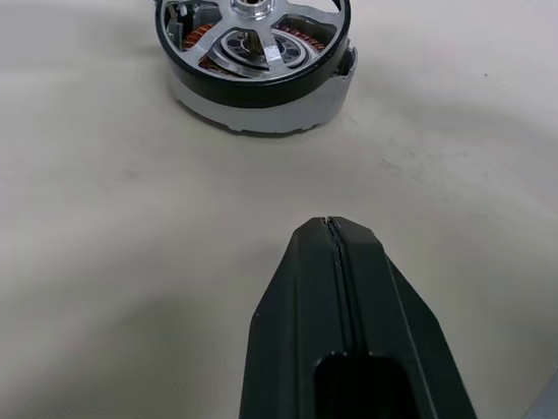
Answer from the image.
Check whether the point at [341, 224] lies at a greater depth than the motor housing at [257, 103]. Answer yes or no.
no
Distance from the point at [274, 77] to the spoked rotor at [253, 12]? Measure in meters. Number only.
0.031
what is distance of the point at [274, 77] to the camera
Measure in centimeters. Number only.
16.9
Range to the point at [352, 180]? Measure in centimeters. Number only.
17.8
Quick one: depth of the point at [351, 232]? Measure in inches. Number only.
3.2
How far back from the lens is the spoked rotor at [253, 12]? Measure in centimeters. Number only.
17.2
